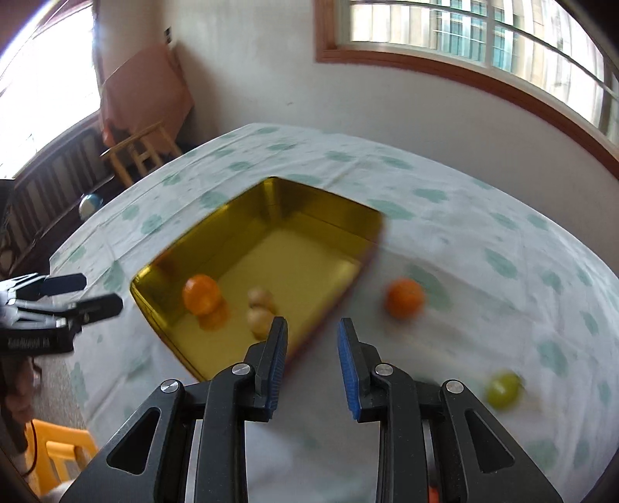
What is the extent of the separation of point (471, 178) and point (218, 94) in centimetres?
182.6

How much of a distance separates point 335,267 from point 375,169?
264mm

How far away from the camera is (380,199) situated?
1.158 ft

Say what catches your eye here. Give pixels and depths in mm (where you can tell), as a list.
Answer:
- green fruit (502, 389)
- orange (404, 298): 198 mm
- tin (182, 344): 201 mm

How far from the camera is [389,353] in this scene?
19.3 centimetres

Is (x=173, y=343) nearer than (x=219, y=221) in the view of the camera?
Yes

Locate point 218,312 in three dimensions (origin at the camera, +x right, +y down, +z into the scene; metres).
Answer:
(-0.094, 0.051, 0.226)

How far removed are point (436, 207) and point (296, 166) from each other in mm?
269

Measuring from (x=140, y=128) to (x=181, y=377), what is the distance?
2.230 metres

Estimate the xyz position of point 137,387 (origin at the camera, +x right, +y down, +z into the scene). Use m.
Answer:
(-0.170, 0.123, 0.165)

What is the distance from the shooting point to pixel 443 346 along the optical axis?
19.2 cm

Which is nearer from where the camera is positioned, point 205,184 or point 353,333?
point 353,333

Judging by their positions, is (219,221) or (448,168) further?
(448,168)

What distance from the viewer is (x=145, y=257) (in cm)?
28.6

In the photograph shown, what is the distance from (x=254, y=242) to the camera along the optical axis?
29.4cm

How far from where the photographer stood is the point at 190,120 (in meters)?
1.847

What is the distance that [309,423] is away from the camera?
0.510ft

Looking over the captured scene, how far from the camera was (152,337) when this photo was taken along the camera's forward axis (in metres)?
0.204
